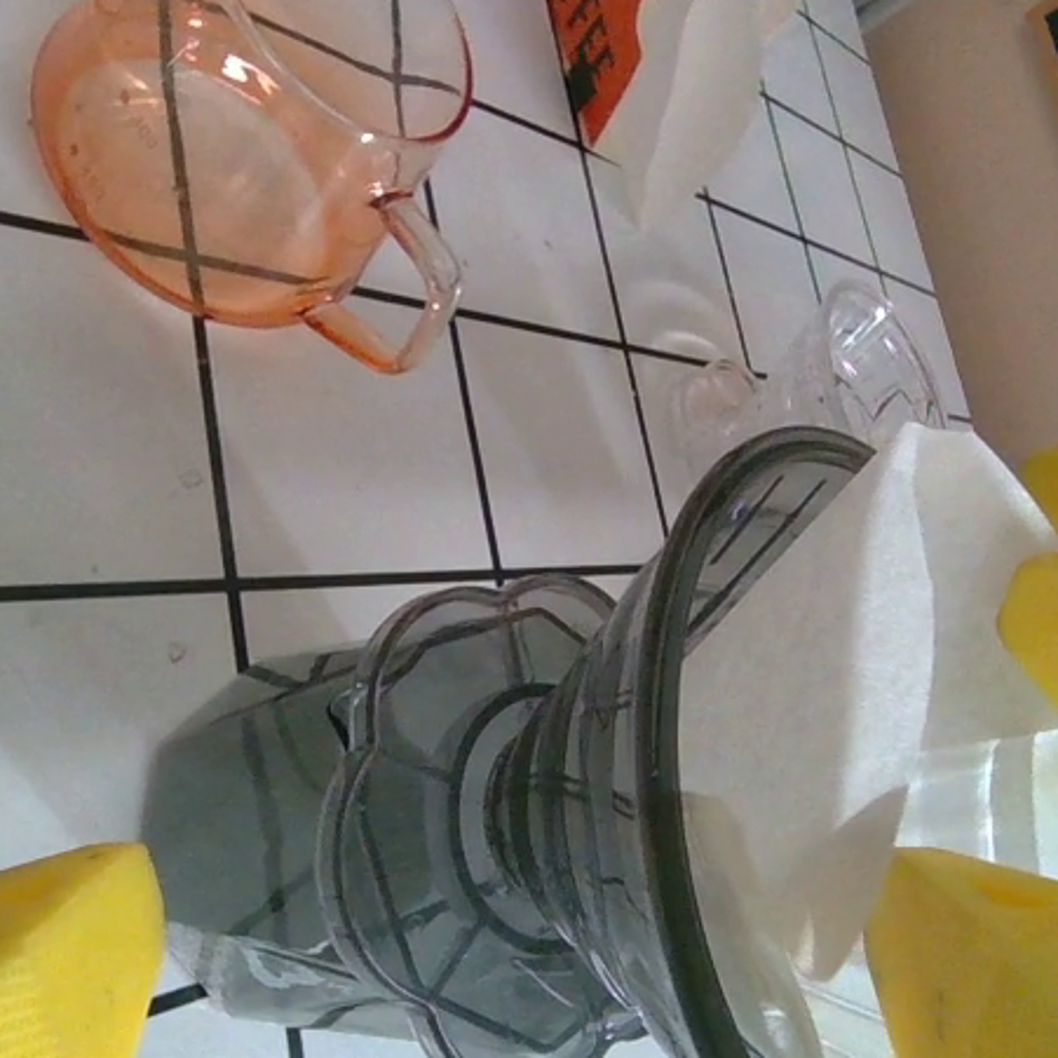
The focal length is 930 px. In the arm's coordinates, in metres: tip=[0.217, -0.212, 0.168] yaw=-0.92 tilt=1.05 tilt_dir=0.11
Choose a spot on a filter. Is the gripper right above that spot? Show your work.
Filter: at (857, 643)
Spot straight below the gripper: (25, 901)
Gap right in the image: about 0.025 m
Gap up in the image: about 0.025 m
Image right, in the arm's axes = (cos(yaw), sin(yaw)) = (cos(-0.92), sin(-0.92)) = (0.606, -0.796)
Image up, in the arm's axes = (-sin(yaw), cos(yaw)) = (0.796, 0.606)
Move = gap right * image right + gap up * image up = 0.025 * (0.606, -0.796) + 0.025 * (0.796, 0.606) = (0.035, -0.005) m
Target = tip + move = (0.217, -0.212) + (0.035, -0.005) = (0.252, -0.217) m
Length of the move = sqrt(0.035^2 + (-0.005)^2) = 0.035 m
Lined up (within 0.02 m)? 0.035 >= 0.02, so no
